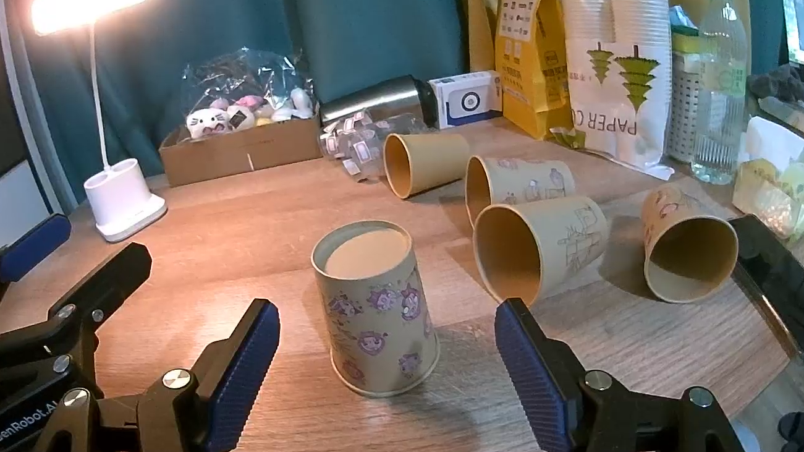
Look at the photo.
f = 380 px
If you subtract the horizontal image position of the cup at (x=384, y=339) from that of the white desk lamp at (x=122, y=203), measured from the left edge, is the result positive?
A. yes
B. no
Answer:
B
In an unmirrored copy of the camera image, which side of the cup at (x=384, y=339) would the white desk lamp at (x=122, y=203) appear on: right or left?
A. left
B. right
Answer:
A
